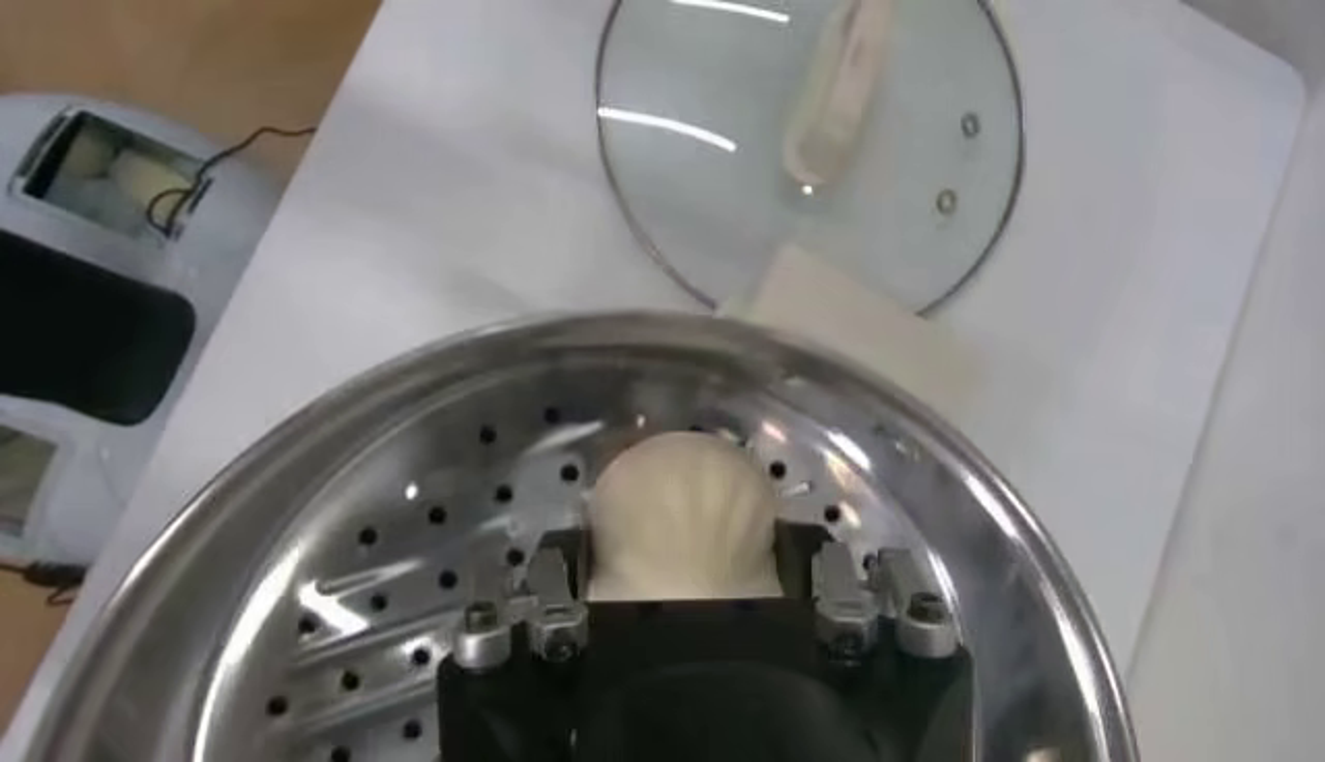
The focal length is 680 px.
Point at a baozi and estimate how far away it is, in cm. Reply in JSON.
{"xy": [673, 518], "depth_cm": 22.6}
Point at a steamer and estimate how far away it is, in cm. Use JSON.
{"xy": [313, 466], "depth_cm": 24.4}
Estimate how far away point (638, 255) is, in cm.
41.5
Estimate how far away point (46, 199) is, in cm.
87.4
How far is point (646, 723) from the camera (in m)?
0.127
